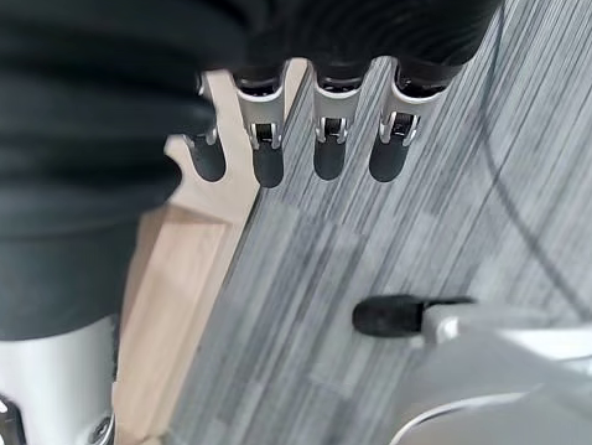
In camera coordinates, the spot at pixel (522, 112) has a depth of 24.3 inches.
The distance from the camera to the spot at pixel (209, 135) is 5.0 inches.
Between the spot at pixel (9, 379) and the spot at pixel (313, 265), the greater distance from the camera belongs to the spot at pixel (313, 265).
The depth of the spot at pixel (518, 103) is 24.4 inches.
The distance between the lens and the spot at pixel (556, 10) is 24.5 inches.
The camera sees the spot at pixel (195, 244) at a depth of 24.9 inches.
